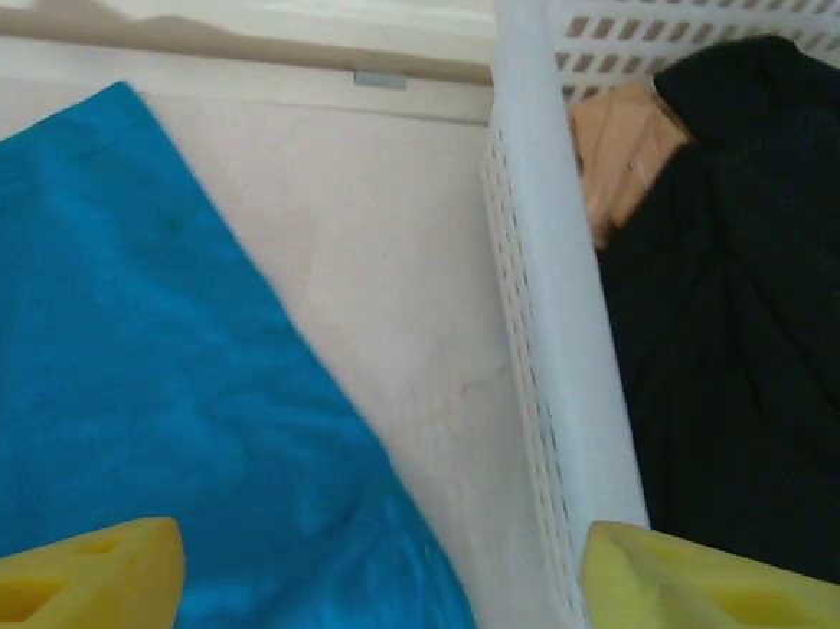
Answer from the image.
how much distance between gripper fingers and the black t-shirt at pixel (725, 288)
Reply in plain English.
Answer:
The fingertips are 15.8 cm from the black t-shirt at pixel (725, 288).
